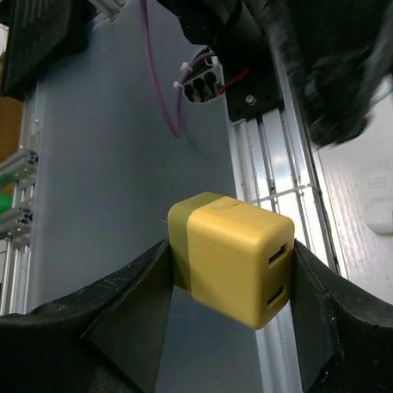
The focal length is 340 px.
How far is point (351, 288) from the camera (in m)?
0.09
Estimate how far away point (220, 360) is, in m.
0.35
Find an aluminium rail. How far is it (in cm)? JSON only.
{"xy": [284, 185], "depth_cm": 36.8}
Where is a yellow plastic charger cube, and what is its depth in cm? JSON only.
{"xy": [245, 258], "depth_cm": 11.1}
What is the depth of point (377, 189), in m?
0.30
